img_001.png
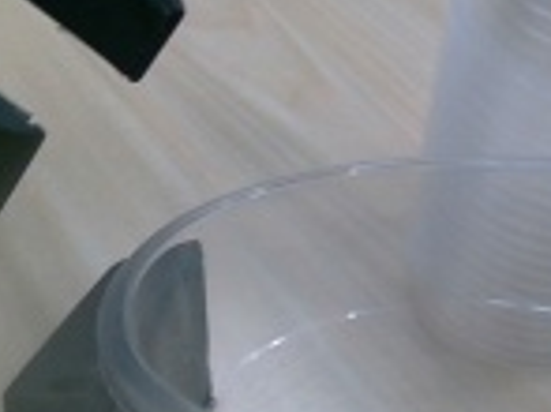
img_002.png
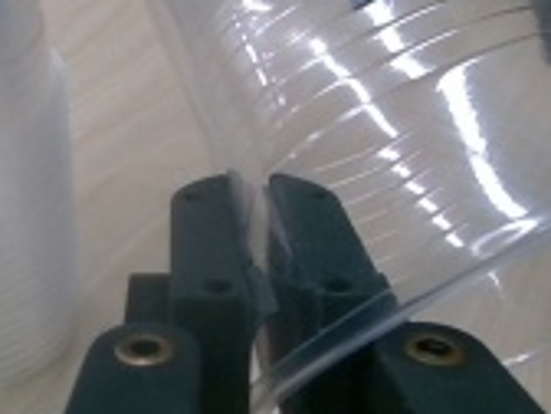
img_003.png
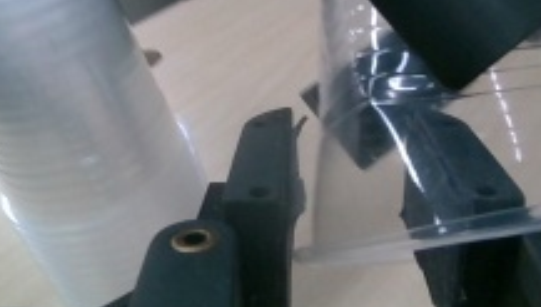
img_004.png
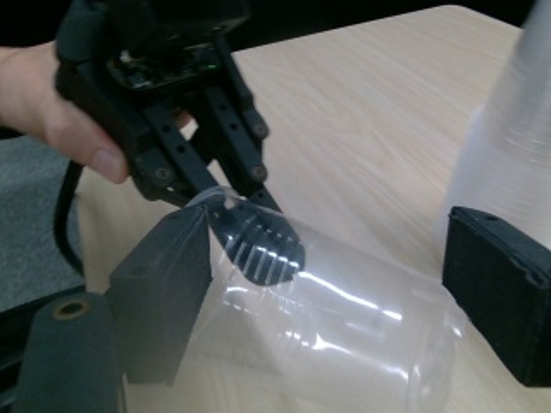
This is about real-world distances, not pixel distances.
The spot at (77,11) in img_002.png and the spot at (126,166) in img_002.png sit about 5.7 in from each other.
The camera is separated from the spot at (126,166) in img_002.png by 12.2 in.
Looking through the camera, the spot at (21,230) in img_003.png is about 7.8 in away.
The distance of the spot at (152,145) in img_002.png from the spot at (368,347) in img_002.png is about 10.1 in.
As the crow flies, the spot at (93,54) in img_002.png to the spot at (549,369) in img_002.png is 10.3 in.
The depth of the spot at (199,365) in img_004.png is 8.2 in.
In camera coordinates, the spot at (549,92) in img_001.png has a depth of 6.3 in.
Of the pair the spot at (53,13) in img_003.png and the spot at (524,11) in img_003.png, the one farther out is the spot at (53,13) in img_003.png.
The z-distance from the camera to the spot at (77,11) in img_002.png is 16.0 in.
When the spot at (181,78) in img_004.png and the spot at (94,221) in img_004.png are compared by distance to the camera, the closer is the spot at (181,78) in img_004.png.
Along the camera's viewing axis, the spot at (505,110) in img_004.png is 6.8 in out.
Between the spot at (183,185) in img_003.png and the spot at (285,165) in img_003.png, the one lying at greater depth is the spot at (183,185) in img_003.png.
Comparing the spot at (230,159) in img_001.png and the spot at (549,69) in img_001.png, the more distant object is the spot at (230,159) in img_001.png.
